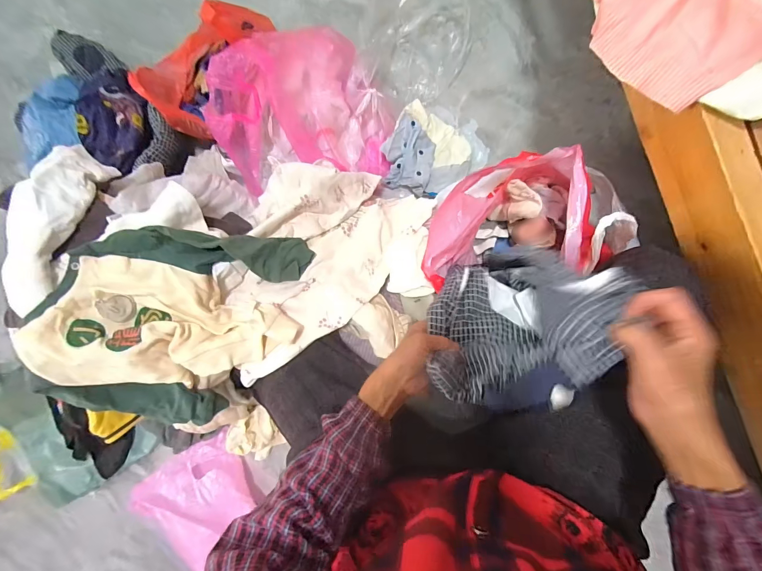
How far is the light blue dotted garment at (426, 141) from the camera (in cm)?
62.8
